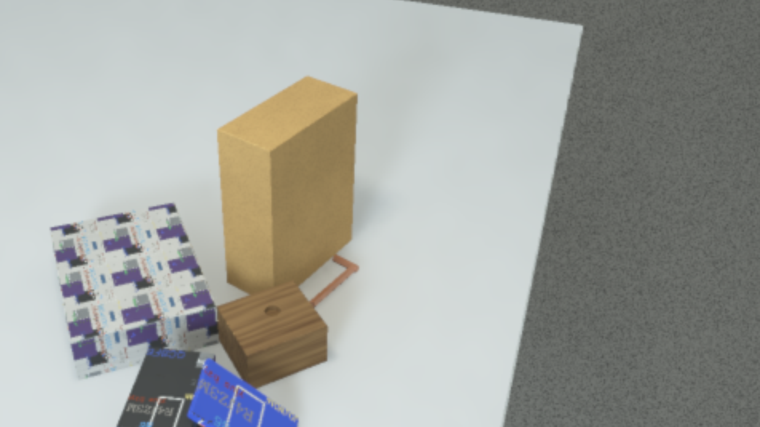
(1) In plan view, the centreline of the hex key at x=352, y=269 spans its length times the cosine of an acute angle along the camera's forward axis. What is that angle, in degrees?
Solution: About 32 degrees.
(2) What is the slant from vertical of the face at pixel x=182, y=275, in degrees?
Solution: About 90 degrees.
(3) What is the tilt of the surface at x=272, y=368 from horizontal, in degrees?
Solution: About 90 degrees.
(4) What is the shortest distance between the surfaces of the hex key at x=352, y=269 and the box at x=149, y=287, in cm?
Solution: About 9 centimeters.
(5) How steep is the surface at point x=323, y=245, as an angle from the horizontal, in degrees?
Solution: About 90 degrees.
